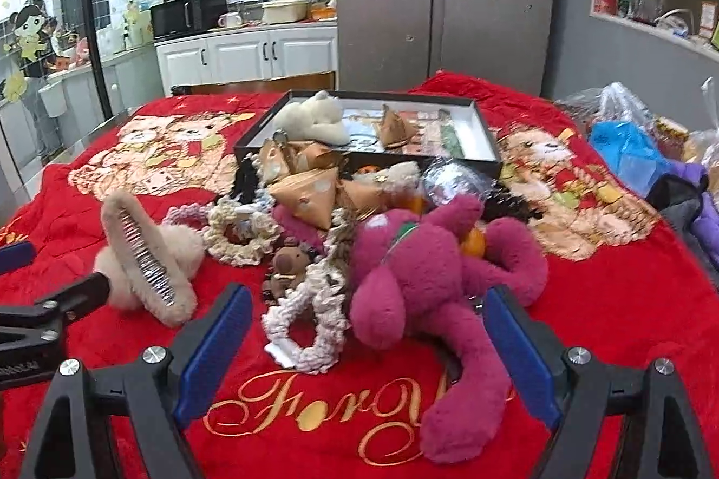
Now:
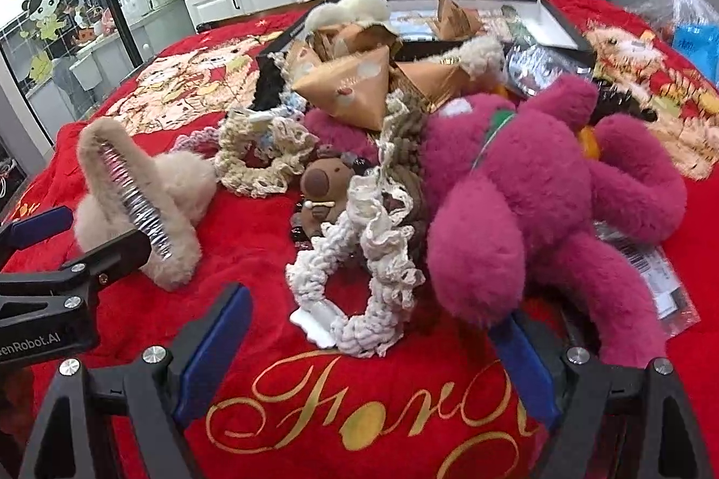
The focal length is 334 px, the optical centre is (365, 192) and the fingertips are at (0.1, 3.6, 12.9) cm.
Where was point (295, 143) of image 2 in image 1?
[268, 232]
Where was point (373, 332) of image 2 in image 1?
[318, 357]
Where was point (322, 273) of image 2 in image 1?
[287, 321]
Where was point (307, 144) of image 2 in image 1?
[276, 233]
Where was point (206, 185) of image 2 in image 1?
[198, 253]
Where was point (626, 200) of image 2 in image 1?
[487, 282]
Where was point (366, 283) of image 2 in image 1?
[314, 327]
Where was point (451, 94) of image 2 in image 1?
[376, 208]
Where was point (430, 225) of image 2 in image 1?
[353, 294]
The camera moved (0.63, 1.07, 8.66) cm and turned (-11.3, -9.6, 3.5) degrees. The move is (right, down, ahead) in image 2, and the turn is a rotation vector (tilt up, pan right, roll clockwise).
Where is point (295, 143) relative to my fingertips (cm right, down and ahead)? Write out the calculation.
Same point in image 1: (268, 232)
Lens distortion: too large to triangulate
Estimated depth ~ 18.5 cm
Right of the camera = (x - centre x) * depth / focal length = (295 - 365) * 18.5 / 334 = -3.9 cm
Down from the camera = (y - centre y) * depth / focal length = (143 - 192) * 18.5 / 334 = -2.7 cm
Offset = (right, down, depth) - fingertips = (-3.9, -2.7, 18.5) - (0.1, 3.6, 12.9) = (-4.0, -6.3, 5.6) cm
Between the fingers? no
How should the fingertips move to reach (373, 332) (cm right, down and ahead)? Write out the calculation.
Same point in image 1: (318, 357)
Lens distortion: too large to triangulate
Estimated depth ~ 12.0 cm
Right of the camera ~ 0.3 cm
Down from the camera ~ 5.3 cm
Offset = (right, down, depth) - fingertips = (0.3, 5.3, 12.0) - (0.1, 3.6, 12.9) = (0.2, 1.7, -0.9) cm
Between the fingers? maybe
